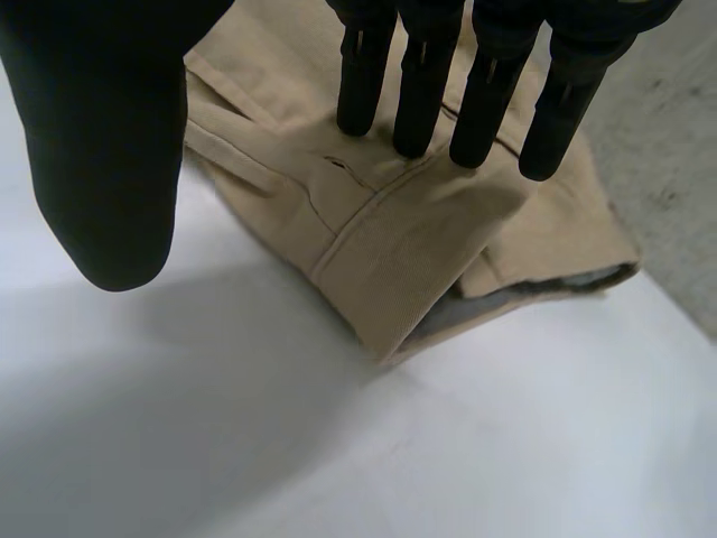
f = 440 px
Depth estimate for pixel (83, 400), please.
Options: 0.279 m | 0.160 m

0.160 m

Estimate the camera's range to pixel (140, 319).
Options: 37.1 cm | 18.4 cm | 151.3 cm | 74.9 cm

18.4 cm

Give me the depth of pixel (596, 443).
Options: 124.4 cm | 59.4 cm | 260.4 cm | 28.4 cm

28.4 cm

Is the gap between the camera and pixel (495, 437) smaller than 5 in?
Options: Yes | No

No

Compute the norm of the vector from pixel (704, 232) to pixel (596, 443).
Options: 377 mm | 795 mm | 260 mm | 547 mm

377 mm

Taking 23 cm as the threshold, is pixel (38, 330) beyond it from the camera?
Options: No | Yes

No

